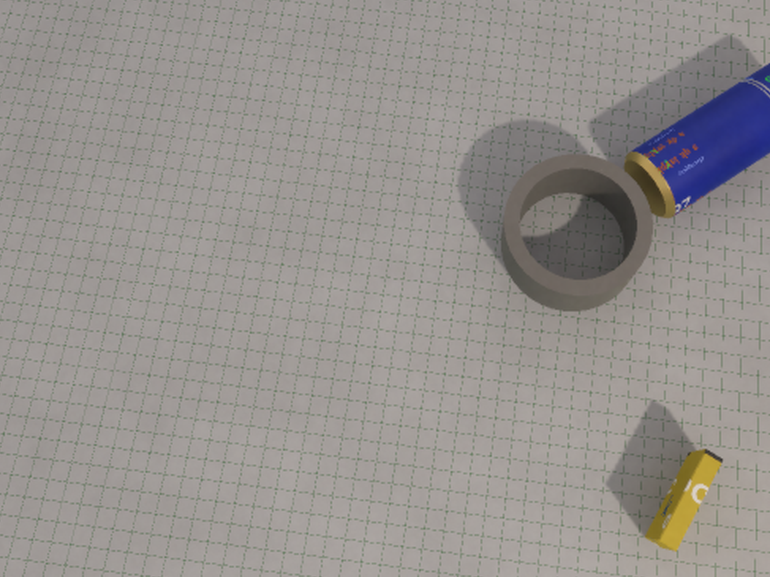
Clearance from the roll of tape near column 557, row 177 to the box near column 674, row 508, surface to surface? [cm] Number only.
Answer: 11.0
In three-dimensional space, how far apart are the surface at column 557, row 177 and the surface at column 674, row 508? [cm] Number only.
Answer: 22.0
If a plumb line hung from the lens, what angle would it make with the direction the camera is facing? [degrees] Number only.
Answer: 15
